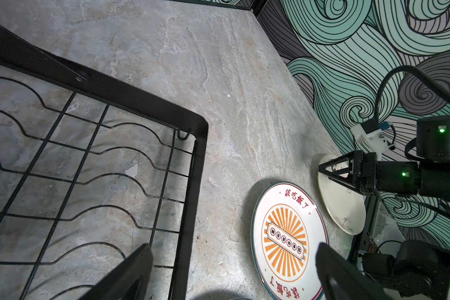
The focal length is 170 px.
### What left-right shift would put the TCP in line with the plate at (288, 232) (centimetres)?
Probably 10.7 centimetres to the right.

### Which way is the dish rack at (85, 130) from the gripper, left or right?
Left.

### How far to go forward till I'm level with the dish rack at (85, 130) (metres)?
0.141 metres more.

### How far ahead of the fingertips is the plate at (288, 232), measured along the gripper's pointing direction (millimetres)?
Still 167 millimetres.

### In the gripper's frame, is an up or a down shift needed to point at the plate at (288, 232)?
Go down.

